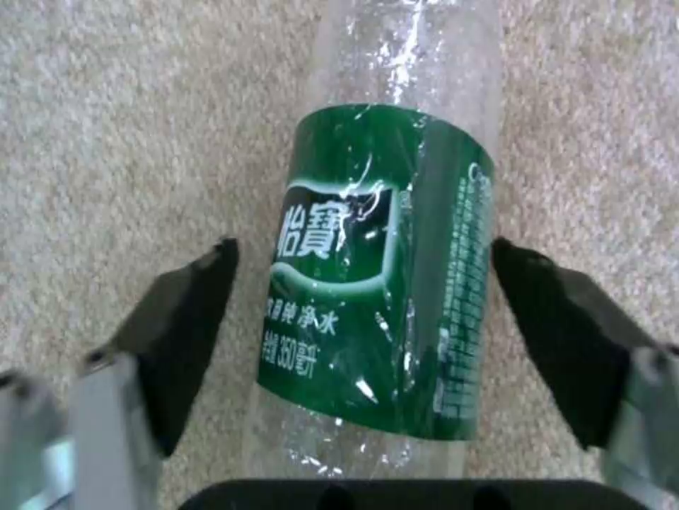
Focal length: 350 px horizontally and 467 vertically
From the camera, how far is the bottle seen at (382, 268)? Roughly is fine. approx. 9 cm
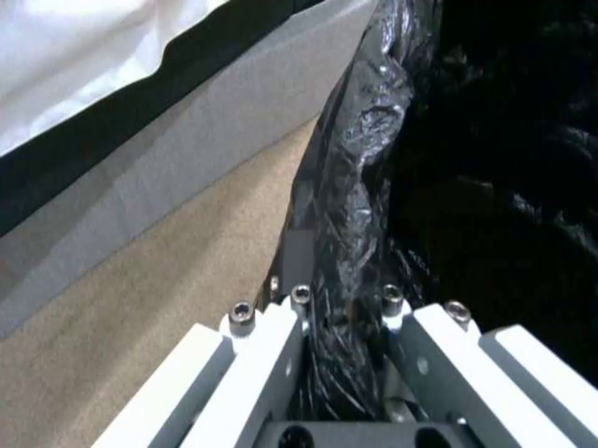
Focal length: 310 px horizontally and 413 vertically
From the camera, how far is the spot at (77, 24)? Roughly is fine. approx. 21 cm
